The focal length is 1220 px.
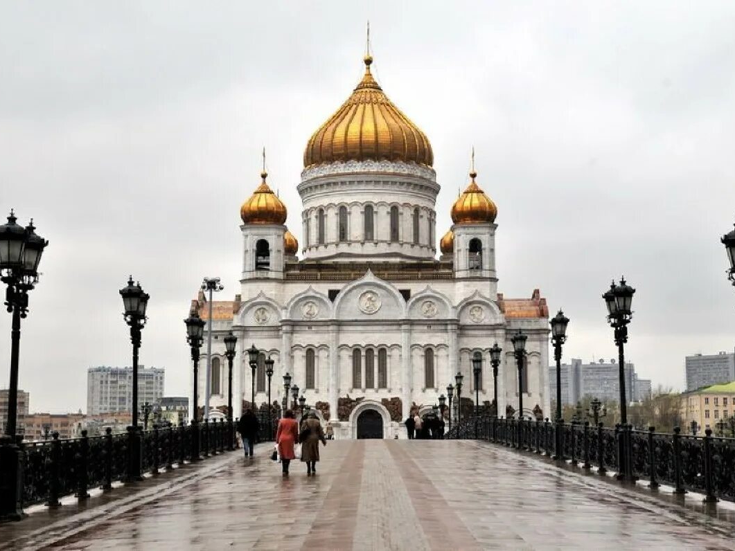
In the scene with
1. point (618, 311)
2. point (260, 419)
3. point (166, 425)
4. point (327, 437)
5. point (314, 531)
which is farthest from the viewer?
point (327, 437)

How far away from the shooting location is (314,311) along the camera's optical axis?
259 ft

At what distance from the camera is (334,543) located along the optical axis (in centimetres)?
1259

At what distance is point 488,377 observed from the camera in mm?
79656

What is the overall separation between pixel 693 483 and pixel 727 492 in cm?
157

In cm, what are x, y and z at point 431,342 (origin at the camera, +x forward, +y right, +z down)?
(7870, 415, 435)

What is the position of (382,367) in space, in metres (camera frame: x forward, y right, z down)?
(78.62, 0.94, 5.95)

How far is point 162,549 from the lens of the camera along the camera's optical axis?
12.8 metres

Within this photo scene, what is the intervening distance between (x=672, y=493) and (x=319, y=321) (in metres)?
59.5

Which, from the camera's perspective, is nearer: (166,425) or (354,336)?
(166,425)

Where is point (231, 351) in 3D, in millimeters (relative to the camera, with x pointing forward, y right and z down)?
(46507, -5186, 2884)

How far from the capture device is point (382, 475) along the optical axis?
23.6 metres

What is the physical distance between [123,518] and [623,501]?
24.1ft

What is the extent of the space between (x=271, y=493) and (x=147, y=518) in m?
3.59

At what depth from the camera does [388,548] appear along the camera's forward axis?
1214 centimetres

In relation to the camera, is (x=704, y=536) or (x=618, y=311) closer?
(x=704, y=536)

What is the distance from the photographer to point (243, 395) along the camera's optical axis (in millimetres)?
78358

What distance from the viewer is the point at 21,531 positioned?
49.1 feet

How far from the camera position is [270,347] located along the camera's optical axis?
7959 centimetres

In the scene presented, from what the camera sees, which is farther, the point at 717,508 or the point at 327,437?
the point at 327,437

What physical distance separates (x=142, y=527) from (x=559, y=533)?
5119mm

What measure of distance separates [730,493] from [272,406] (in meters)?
59.8

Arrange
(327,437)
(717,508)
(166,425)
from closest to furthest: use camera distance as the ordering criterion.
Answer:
(717,508), (166,425), (327,437)
